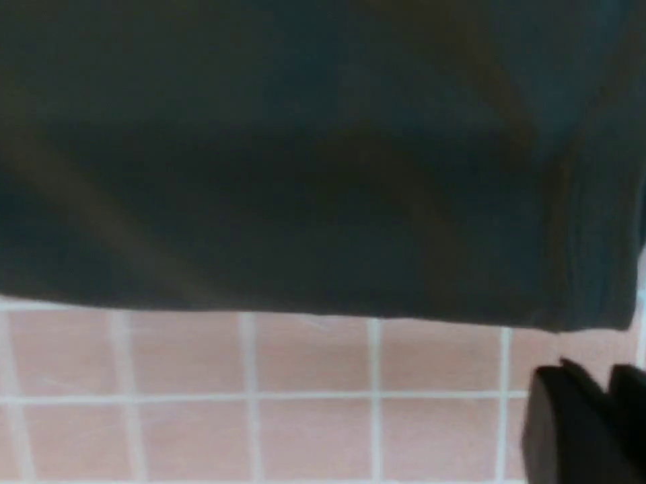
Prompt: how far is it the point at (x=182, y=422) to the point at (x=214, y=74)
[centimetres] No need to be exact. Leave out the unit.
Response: 13

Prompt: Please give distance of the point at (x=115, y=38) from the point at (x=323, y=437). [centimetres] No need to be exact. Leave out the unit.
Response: 15

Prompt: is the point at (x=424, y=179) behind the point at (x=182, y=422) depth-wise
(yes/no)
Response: no

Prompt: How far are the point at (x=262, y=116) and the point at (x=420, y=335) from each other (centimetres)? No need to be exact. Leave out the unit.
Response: 9

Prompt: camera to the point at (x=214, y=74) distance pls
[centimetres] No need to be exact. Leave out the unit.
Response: 19

